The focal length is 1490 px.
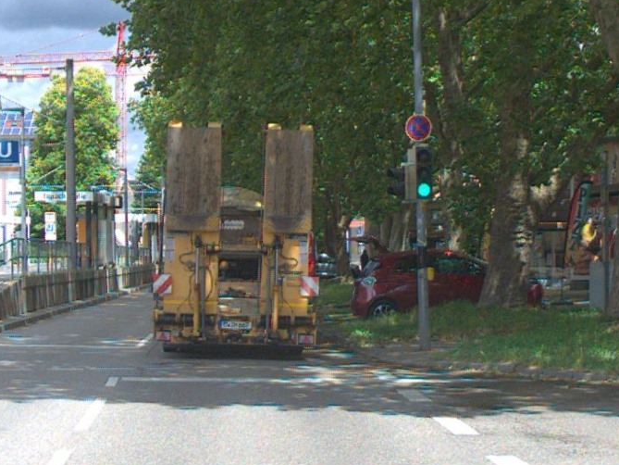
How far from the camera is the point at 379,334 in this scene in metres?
26.8

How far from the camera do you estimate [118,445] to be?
40.1 feet

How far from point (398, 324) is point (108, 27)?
26.6 ft

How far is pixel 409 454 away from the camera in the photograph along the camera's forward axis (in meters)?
12.0

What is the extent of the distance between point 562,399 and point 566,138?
13.6 metres

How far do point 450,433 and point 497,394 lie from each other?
397 cm

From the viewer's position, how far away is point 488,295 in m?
28.6

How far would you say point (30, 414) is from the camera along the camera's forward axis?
14.5 metres

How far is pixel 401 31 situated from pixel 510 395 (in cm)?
1764

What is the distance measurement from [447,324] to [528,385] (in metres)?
8.19

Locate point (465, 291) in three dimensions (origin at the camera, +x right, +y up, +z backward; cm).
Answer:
(321, -116, -3098)

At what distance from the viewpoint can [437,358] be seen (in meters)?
22.1

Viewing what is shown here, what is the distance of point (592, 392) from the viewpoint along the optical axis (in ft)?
57.1

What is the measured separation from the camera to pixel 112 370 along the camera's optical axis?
806 inches

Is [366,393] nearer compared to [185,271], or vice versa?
[366,393]

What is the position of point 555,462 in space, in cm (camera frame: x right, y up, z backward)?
(188, -168, -1149)

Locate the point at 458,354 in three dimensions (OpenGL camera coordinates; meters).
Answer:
(2.13, -1.66, -21.46)

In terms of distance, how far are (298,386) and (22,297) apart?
59.9ft

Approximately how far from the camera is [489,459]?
38.2 feet
